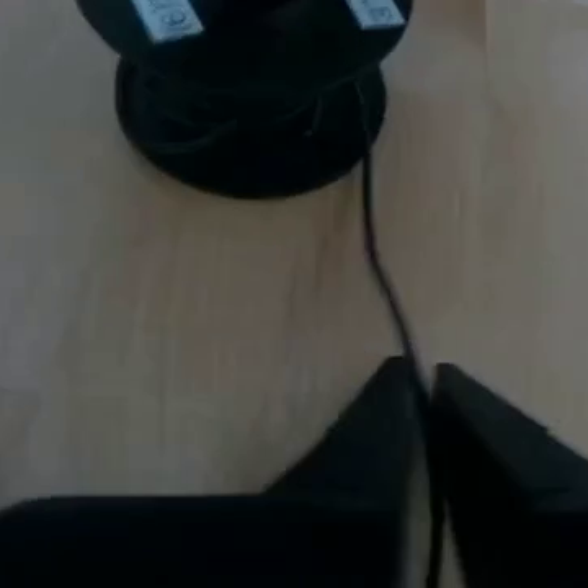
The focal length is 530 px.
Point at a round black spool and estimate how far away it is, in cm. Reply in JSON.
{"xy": [253, 97], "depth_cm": 9.8}
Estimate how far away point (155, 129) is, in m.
0.12
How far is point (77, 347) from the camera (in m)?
0.10
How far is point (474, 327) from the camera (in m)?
0.11
